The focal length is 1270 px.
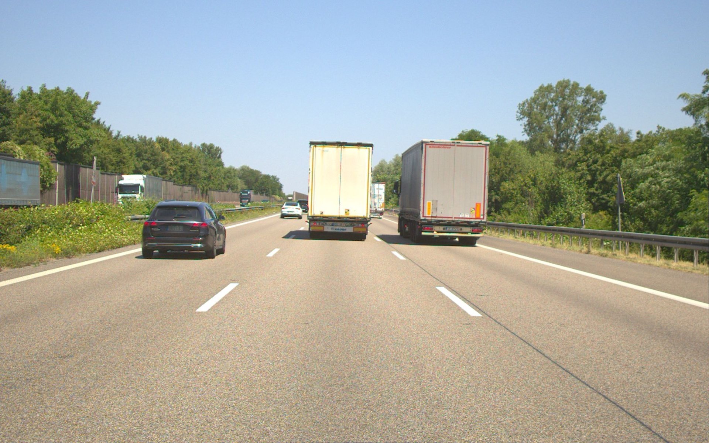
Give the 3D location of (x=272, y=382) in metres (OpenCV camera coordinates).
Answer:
(-0.68, 1.40, 10.76)

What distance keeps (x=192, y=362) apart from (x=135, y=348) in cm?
125

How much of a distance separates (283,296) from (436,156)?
27.0 meters

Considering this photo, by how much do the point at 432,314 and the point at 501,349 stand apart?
420cm

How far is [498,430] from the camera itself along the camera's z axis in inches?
338

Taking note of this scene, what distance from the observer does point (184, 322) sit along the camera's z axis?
1587 centimetres

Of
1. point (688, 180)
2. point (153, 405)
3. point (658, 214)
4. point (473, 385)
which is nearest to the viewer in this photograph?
point (153, 405)

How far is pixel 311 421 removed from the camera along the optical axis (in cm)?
885

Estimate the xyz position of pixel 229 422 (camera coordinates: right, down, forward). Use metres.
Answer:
(-0.86, 1.42, 8.82)

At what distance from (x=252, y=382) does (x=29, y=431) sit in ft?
8.88

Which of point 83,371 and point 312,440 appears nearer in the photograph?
point 312,440

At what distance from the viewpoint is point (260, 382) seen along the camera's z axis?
10703 millimetres

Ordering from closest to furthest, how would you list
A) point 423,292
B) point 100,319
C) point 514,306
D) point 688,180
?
point 100,319 → point 514,306 → point 423,292 → point 688,180

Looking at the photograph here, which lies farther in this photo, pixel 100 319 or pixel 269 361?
pixel 100 319

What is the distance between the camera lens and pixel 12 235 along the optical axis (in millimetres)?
31078

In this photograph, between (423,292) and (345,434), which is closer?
(345,434)

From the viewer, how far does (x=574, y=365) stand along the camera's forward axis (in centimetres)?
1208

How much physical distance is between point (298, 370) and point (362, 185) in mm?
38991

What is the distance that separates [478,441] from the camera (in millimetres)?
8297

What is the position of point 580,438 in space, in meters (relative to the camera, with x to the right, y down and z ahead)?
(1.50, 1.44, 8.28)

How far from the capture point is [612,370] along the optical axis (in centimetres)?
1178

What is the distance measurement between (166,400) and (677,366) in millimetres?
5229

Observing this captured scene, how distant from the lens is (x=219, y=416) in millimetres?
9007
